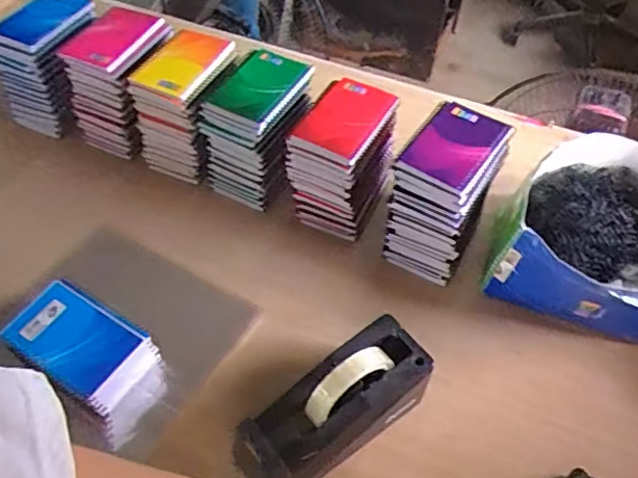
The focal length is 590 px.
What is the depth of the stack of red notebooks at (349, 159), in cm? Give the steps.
Edge pixels: (363, 82), (311, 227)
Real size ≈ 20.0 cm
Apparent size = √((363 − 311)² + (227 − 82)²) = 154 px
Depth = focal length × real size / apparent size = 590 × 20.0 / 154 = 76.6 cm
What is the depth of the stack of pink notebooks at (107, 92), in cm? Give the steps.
Edge pixels: (126, 8), (91, 145)
Real size ≈ 20.4 cm
Apparent size = √((126 − 91)² + (145 − 8)²) = 141 px
Depth = focal length × real size / apparent size = 590 × 20.4 / 141 = 85.4 cm
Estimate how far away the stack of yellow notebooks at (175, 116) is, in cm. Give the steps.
Edge pixels: (191, 29), (155, 170)
Real size ≈ 20.3 cm
Apparent size = √((191 − 155)² + (170 − 29)²) = 146 px
Depth = focal length × real size / apparent size = 590 × 20.3 / 146 = 82.0 cm
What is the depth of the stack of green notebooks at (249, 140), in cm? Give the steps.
Edge pixels: (274, 52), (221, 195)
Real size ≈ 20.5 cm
Apparent size = √((274 − 221)² + (195 − 52)²) = 153 px
Depth = focal length × real size / apparent size = 590 × 20.5 / 153 = 79.1 cm
